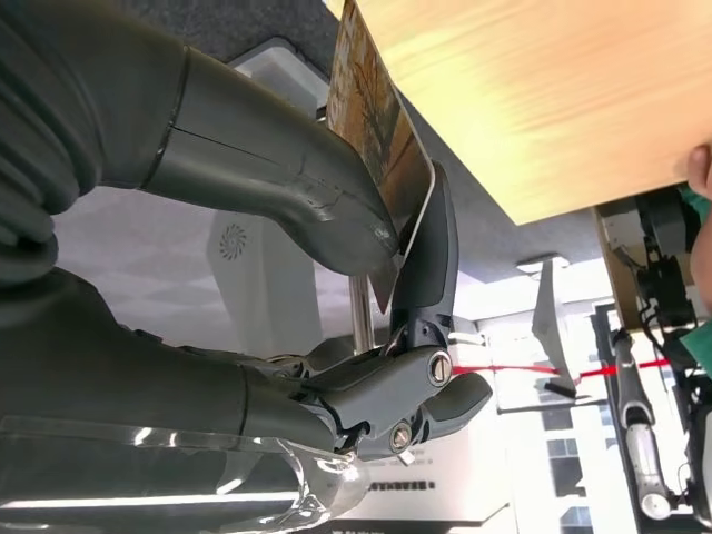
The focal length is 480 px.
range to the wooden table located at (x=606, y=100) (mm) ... 349
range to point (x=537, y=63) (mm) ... 307
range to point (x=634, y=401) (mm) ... 1545
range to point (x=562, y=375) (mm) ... 3190
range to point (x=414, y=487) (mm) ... 3041
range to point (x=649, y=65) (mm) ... 315
